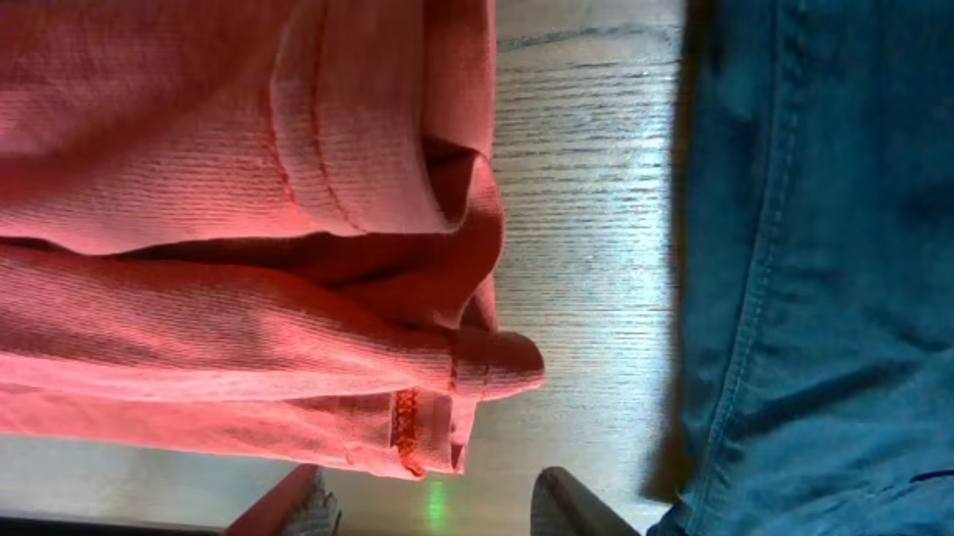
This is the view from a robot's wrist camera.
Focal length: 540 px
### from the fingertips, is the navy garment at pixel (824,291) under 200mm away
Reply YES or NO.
YES

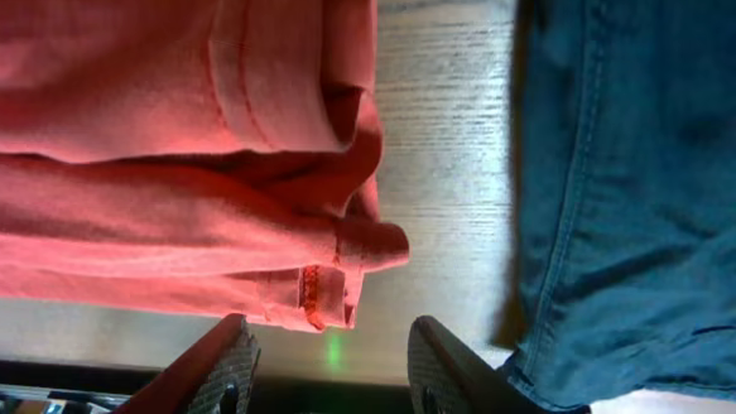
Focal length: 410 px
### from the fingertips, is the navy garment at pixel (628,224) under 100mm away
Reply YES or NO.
YES

